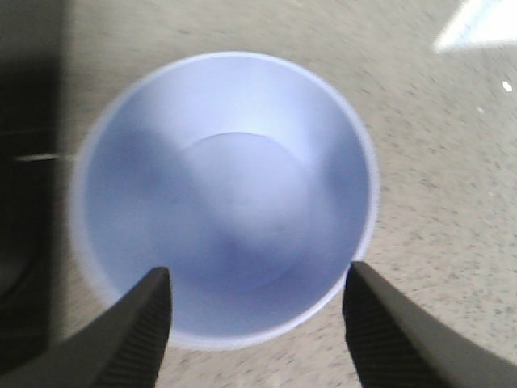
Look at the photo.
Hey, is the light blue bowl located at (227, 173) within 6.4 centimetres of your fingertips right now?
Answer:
no
